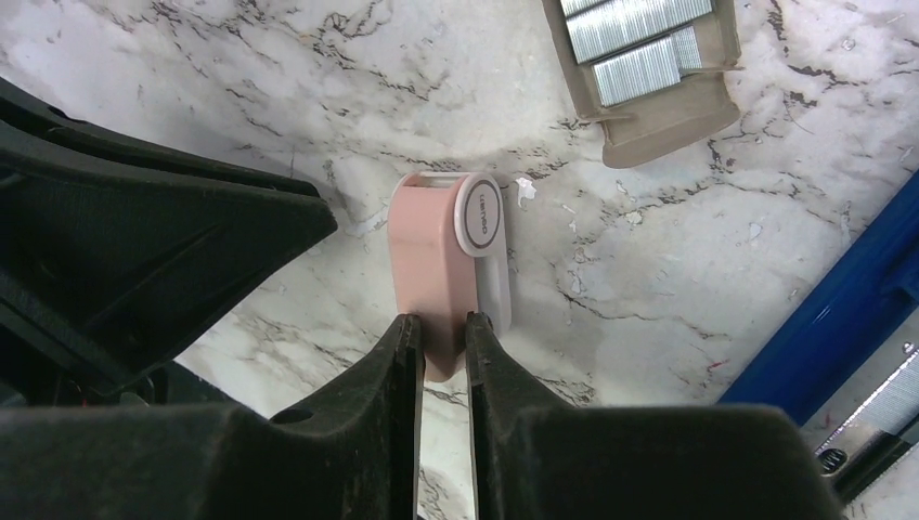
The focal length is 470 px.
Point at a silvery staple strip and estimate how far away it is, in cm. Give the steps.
Position in the image: (646, 69)
Edge pixels: (639, 47), (657, 90)
Apparent size = sqrt((657 - 639)^2 + (90 - 47)^2) = 47 px
Real size ≈ 1.2 cm
Depth = focal length * real size / apparent size = 470 * 1.2 / 47 = 12.0 cm
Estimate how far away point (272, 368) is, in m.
0.23
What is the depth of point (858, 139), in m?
0.12
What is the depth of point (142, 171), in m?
0.13
